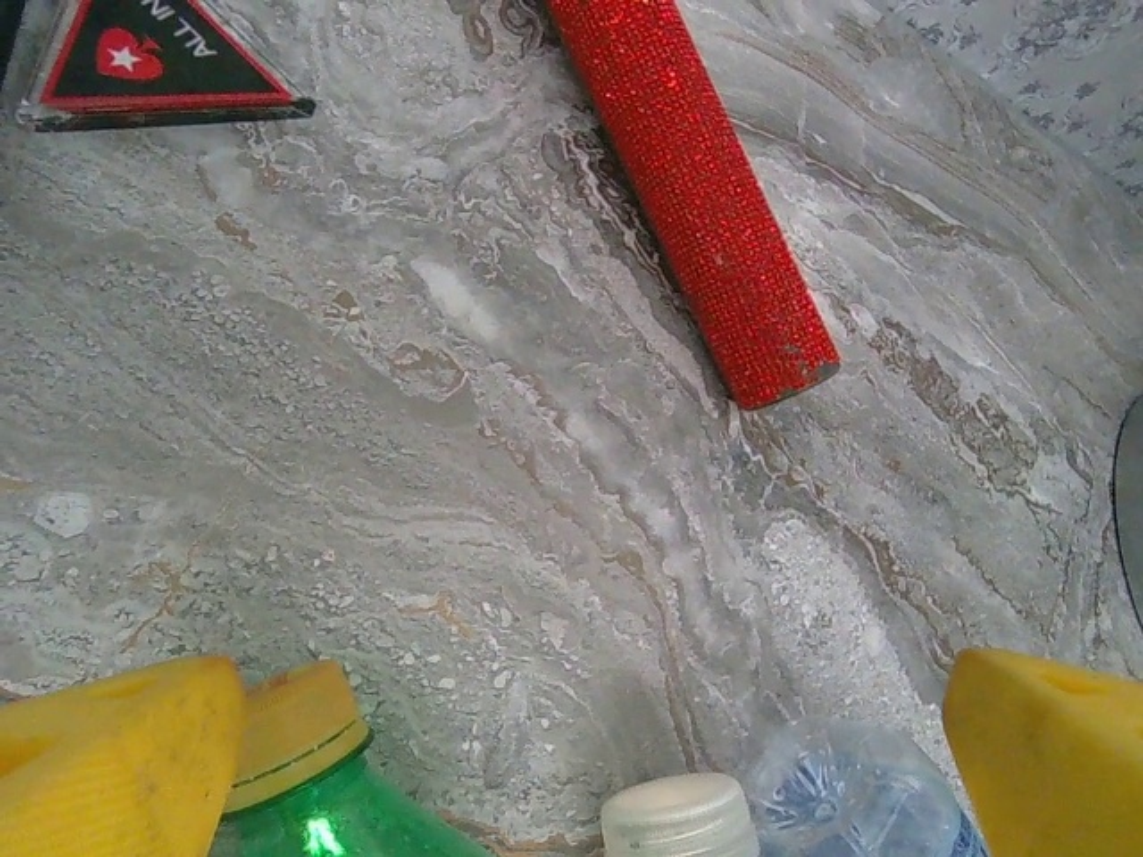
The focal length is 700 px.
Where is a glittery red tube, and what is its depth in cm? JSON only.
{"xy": [665, 116], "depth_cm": 22.9}
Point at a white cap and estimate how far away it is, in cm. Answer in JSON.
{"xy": [692, 813], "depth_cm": 17.8}
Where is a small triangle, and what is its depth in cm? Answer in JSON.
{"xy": [152, 58], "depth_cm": 18.0}
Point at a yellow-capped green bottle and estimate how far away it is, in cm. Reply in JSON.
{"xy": [308, 798], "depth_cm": 13.1}
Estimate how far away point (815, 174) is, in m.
0.314
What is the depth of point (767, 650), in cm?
24.2
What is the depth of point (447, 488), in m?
0.201
